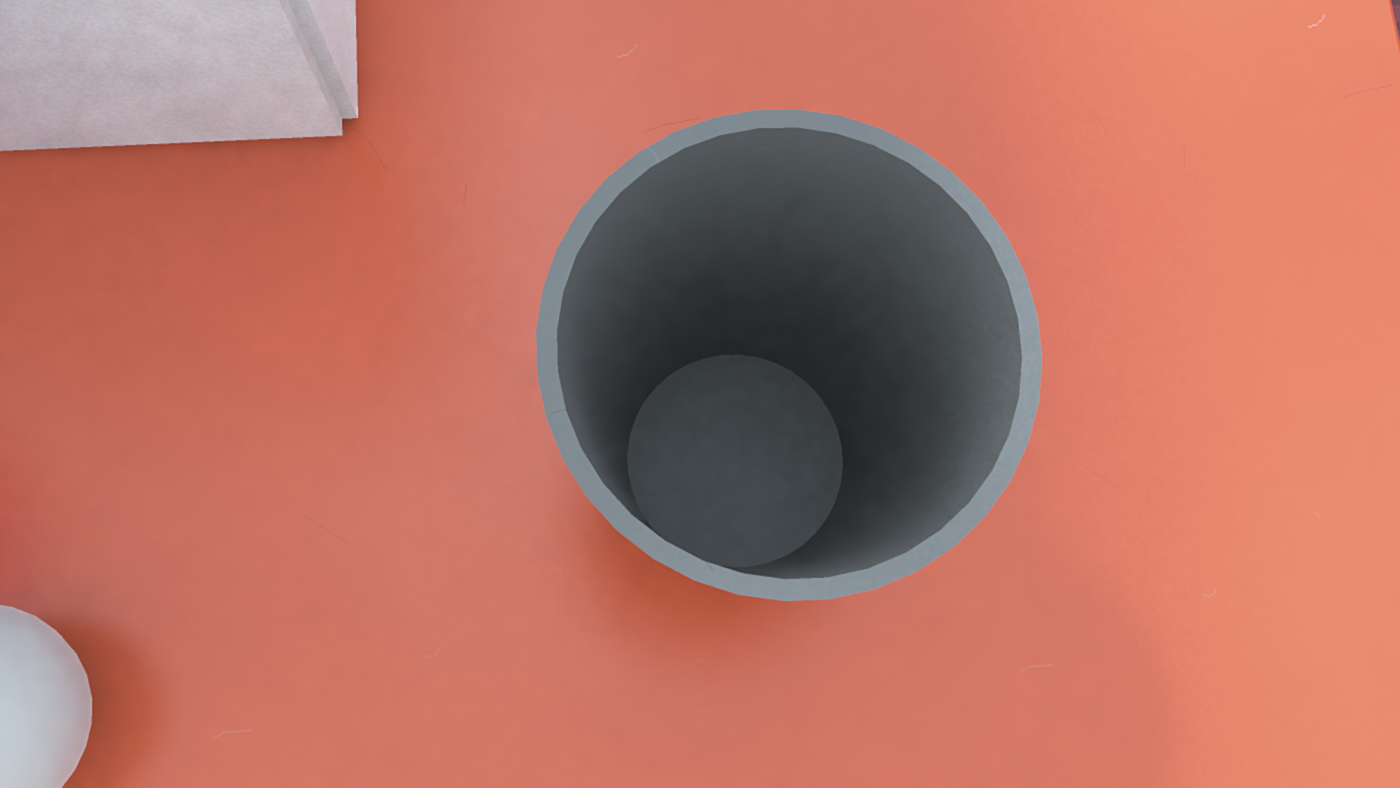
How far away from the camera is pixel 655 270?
234 millimetres

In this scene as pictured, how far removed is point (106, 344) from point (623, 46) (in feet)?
0.43

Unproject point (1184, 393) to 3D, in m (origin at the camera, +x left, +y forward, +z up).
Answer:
(-0.107, 0.298, 0.000)

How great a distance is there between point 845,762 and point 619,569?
0.06 meters

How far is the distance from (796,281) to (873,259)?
0.078 feet

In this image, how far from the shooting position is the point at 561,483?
28.5 centimetres

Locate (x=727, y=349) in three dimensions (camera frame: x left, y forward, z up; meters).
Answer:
(-0.006, 0.287, 0.009)

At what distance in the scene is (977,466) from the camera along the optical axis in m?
0.20

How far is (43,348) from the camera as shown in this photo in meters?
0.28

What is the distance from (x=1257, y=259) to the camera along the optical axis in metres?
0.31

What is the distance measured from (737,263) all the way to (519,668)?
0.315 ft

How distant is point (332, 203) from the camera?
0.971 feet

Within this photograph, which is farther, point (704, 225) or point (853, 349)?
point (853, 349)

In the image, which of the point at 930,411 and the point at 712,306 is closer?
the point at 930,411

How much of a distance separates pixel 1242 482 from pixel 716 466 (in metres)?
0.12

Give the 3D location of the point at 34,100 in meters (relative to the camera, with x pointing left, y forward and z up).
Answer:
(0.134, 0.271, 0.059)

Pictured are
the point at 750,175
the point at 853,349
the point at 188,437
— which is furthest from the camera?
the point at 188,437

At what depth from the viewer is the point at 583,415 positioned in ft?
0.70

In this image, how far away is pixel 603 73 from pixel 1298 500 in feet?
0.59

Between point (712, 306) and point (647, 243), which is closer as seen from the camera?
point (647, 243)

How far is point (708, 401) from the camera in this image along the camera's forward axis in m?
0.29

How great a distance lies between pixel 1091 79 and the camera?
0.32 metres

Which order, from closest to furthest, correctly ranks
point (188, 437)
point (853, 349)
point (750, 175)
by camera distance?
point (750, 175) → point (853, 349) → point (188, 437)
